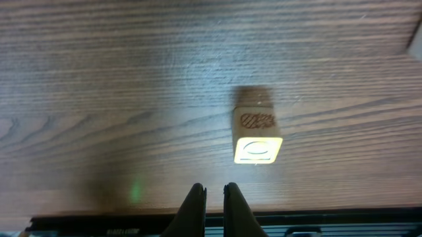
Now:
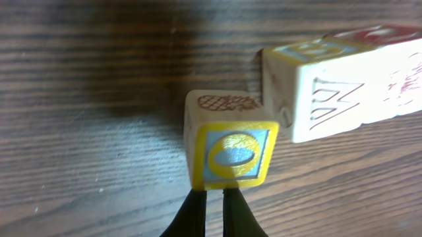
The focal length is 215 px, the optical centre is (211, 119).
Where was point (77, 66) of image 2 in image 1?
[281, 12]
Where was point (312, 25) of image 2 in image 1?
out of view
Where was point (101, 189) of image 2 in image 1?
[259, 102]
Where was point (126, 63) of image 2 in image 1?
[316, 9]
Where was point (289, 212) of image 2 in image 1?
[386, 137]
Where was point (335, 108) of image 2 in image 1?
out of view
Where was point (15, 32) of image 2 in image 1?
out of view
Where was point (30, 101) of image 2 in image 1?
[242, 37]
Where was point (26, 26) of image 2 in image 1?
out of view
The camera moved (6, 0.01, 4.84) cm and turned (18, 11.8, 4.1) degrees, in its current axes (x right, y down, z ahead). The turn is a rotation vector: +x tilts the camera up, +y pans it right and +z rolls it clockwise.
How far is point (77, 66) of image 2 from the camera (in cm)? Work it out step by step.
Same point in image 1: (281, 12)
Lens distortion: small
With the camera's turn undone = (281, 12) rotated by (-18, -11.8, -4.1) degrees = (225, 87)
Disparity in x = 225 - 77 = 148 px
Pixels from centre = 225 - 211 = 14 px
Depth = (focal length * move right - pixels from centre * move ahead) / disparity = (215 * 6 - 14 * 4.84) / 148 = (1290 - 67.76) / 148 = 1222.24 / 148 = 8.3 cm
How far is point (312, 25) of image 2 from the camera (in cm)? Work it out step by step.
Same point in image 1: out of view, so can't triangulate
Depth by eye ~ 9.2 cm
